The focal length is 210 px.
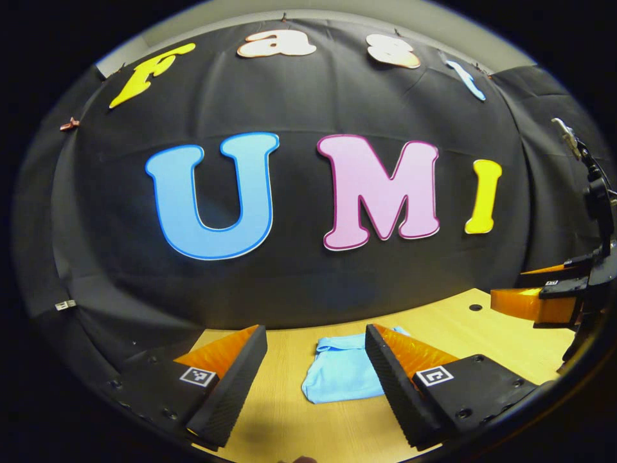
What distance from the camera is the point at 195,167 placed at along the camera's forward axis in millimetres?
404

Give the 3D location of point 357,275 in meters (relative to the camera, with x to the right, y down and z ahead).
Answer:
(0.130, 0.134, 0.528)

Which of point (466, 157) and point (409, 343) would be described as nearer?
point (409, 343)

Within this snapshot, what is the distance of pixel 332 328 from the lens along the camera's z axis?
58.5cm

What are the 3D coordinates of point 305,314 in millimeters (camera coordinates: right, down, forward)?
(-10, 279, 563)

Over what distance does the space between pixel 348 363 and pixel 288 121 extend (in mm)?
705

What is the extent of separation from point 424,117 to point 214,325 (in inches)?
38.35

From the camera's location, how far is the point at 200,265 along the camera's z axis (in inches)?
18.10

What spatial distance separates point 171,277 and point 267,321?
314 millimetres

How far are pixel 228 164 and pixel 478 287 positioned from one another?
101.2 centimetres

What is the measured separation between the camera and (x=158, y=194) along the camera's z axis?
1.310 ft

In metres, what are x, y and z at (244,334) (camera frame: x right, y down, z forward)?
(-0.044, 0.079, 0.120)

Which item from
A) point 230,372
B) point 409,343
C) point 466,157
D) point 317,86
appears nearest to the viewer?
point 230,372

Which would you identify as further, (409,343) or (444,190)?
(444,190)

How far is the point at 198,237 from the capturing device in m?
0.439

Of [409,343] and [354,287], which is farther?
[354,287]

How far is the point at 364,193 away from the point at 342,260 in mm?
197

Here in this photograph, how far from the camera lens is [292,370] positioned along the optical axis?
408 millimetres

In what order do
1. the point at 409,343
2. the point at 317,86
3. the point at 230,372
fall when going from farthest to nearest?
the point at 317,86 → the point at 409,343 → the point at 230,372

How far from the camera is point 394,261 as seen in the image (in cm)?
52.7

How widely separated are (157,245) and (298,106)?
531 mm

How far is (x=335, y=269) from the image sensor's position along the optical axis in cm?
51.2

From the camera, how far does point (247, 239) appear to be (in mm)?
458
